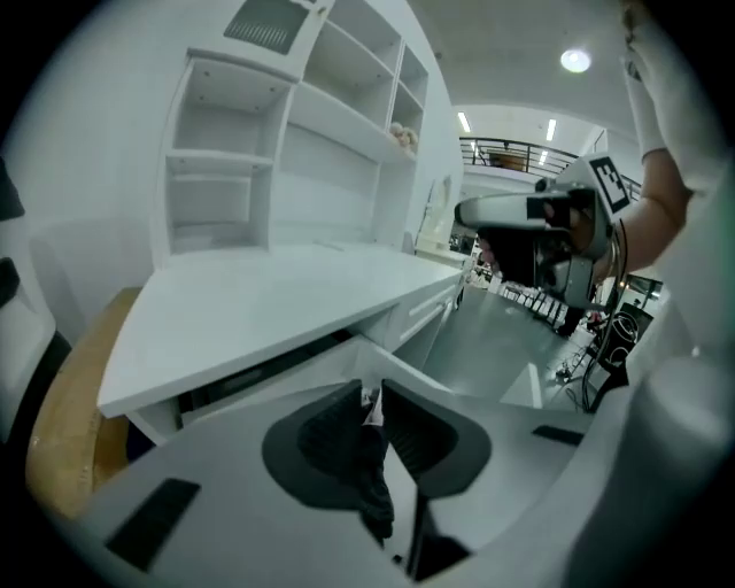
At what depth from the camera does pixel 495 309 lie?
2511 millimetres

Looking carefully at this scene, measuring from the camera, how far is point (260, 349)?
0.465 ft

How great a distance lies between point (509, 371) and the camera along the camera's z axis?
46.37 inches

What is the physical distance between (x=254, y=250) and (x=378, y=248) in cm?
58.1

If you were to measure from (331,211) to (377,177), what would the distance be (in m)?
0.39

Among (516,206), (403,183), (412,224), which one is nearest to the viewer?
(516,206)

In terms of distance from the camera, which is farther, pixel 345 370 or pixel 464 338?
pixel 464 338

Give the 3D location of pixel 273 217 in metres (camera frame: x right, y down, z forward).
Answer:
(-0.251, -0.202, 0.406)

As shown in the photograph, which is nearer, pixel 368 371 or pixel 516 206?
pixel 516 206

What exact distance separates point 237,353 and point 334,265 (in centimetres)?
34.7

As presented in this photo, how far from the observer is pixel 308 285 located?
30.2 cm

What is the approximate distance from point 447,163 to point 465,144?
9.314 feet

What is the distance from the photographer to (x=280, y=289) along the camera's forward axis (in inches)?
10.44

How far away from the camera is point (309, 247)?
62.6 cm

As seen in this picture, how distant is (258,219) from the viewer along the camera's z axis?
1.469ft

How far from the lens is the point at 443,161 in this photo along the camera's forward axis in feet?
4.66

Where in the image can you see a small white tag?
(376, 414)

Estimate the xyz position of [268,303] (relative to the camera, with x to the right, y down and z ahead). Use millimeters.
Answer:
(-138, 14, 219)

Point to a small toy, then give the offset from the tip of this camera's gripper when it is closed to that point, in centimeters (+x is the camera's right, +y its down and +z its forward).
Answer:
(402, 136), offset (14.0, -74.3, 48.8)
